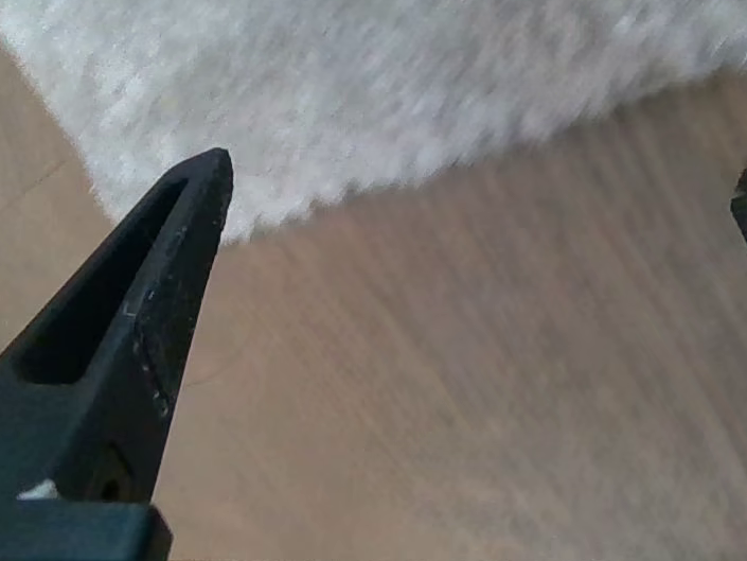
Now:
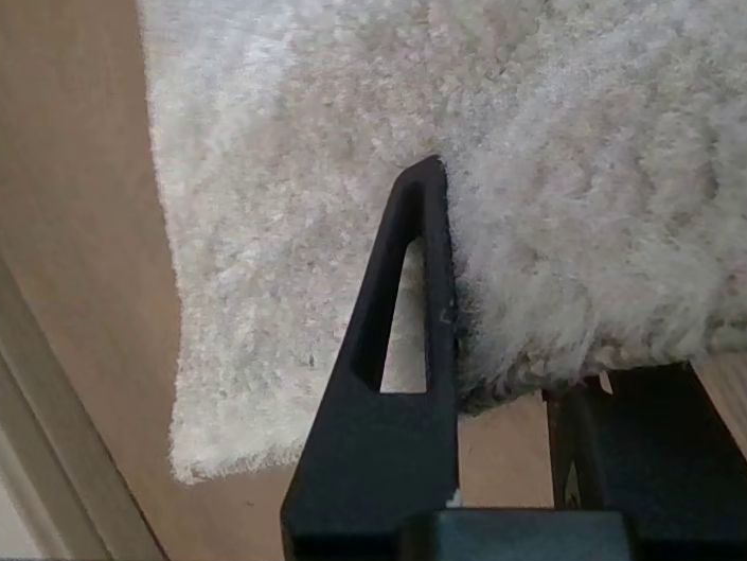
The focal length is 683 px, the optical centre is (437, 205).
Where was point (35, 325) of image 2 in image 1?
out of view
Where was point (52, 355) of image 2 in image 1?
out of view
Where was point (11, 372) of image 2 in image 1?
out of view
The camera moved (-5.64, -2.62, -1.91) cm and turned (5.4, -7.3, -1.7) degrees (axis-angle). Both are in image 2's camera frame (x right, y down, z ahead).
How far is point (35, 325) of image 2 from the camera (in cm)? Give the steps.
Match in image 1: out of view, so can't triangulate
Estimated depth: about 54.0 cm
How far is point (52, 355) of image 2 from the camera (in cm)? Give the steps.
Match in image 1: out of view, so can't triangulate
Estimated depth: about 54.5 cm
